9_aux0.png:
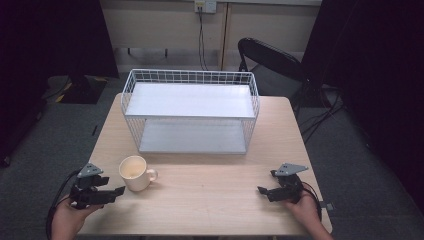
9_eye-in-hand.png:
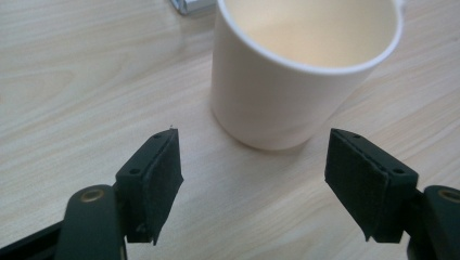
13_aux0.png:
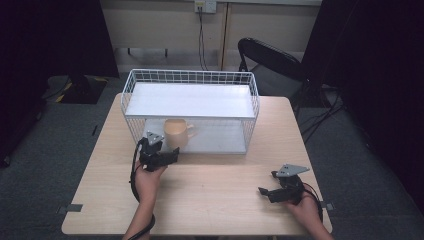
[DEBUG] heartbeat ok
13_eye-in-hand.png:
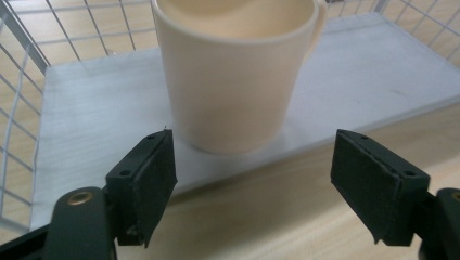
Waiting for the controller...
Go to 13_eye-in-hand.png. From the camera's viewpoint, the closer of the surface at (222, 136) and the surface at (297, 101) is the surface at (222, 136).
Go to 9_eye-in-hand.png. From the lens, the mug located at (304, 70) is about 9.0 cm away.
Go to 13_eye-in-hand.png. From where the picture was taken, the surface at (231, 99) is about 12.5 cm away.
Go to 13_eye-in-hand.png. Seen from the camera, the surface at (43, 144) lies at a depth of 16.4 cm.
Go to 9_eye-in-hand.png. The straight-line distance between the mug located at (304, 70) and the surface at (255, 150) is 8.6 cm.
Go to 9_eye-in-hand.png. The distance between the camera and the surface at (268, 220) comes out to 14.9 cm.
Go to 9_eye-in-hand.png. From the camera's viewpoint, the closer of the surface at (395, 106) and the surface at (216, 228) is the surface at (216, 228).
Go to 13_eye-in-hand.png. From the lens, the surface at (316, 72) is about 22.7 cm away.
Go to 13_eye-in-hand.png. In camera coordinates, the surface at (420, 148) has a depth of 20.1 cm.
